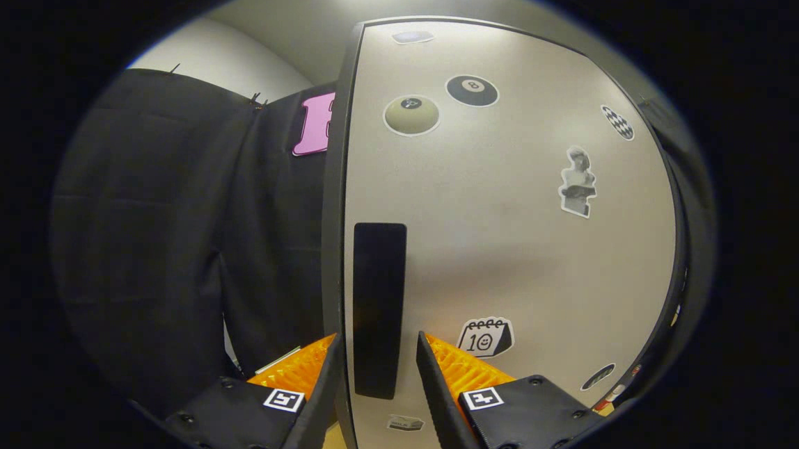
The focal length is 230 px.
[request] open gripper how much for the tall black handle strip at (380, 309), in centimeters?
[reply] 3.4cm
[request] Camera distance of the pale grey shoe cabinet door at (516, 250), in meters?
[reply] 0.132m
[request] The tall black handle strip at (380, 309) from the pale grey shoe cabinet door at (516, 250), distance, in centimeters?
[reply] 10.1cm
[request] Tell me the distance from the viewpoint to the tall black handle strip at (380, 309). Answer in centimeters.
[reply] 14.6cm
